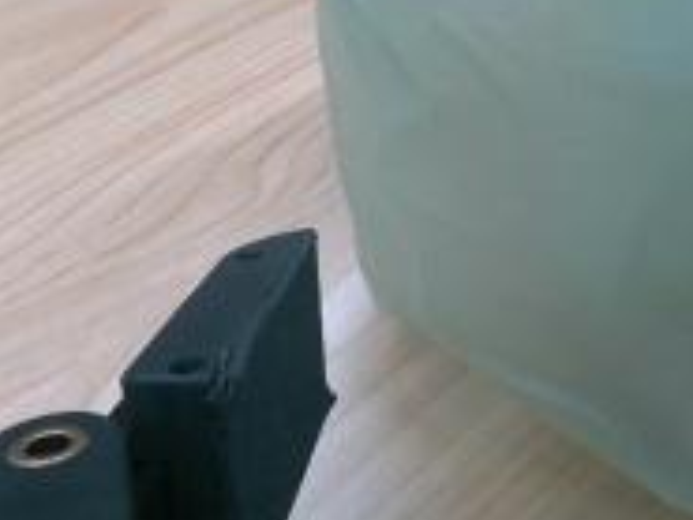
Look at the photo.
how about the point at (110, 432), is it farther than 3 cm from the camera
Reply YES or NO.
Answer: YES.
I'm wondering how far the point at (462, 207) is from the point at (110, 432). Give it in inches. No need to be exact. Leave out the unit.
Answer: 3
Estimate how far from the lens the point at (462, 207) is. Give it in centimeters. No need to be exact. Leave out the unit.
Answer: 14
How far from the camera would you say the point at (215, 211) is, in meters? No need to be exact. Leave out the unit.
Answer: 0.20
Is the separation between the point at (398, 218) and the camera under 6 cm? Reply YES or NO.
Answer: NO.
